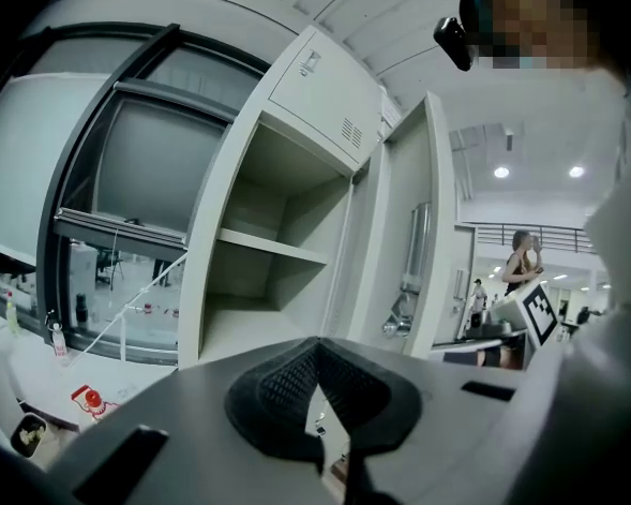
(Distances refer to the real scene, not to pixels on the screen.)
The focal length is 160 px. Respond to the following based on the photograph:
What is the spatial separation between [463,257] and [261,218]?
2.480ft

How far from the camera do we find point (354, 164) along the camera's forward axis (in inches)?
14.01

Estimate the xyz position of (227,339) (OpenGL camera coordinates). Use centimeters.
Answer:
(-17.7, -17.4, -27.7)

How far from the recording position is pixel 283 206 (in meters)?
0.698

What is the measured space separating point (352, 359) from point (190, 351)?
245 millimetres

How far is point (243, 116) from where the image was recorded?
0.667 ft

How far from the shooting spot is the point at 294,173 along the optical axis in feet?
1.439

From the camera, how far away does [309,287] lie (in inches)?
17.54

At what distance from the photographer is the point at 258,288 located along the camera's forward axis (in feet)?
2.132

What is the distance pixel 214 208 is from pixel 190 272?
9.3cm

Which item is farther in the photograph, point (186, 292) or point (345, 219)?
point (345, 219)

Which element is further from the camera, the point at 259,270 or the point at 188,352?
the point at 259,270

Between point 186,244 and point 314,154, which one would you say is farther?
point 186,244

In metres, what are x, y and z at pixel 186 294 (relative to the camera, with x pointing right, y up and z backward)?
(-0.173, -0.055, -0.180)

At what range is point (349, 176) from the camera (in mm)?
376

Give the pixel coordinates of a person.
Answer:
(523, 264)

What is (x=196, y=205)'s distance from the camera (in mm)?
724

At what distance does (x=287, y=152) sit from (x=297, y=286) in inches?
14.54
